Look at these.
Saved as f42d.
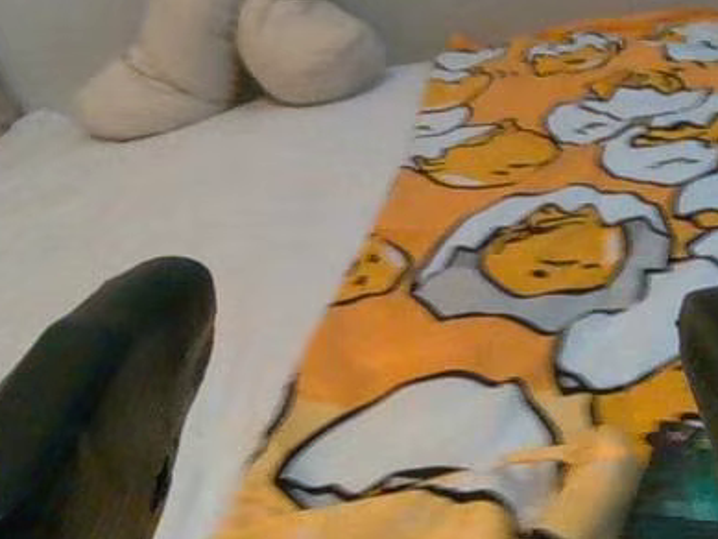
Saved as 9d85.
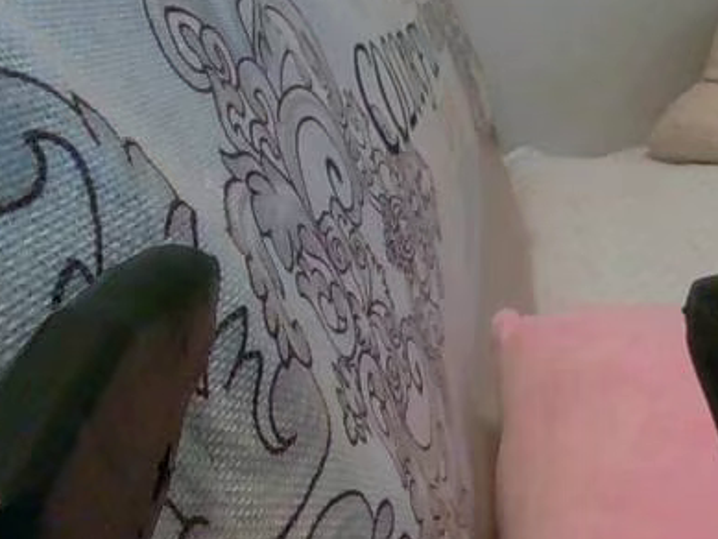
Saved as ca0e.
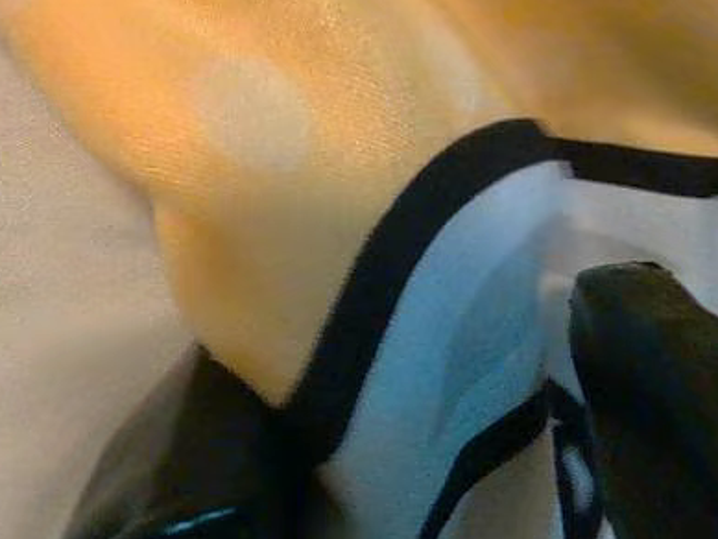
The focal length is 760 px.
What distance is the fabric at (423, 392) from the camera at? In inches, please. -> Roughly 2.9 in.
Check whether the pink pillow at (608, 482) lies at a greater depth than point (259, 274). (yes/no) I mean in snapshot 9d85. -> yes
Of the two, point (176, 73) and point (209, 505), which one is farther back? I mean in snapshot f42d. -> Point (176, 73), I'd say.
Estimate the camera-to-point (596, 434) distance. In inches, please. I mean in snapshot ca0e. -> Depth: 3.4 in.
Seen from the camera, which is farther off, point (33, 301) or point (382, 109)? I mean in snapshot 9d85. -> Point (382, 109) is further away.
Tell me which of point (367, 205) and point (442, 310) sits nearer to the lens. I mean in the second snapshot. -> Point (367, 205), it seems.
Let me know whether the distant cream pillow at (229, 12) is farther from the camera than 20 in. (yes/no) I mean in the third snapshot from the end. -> yes
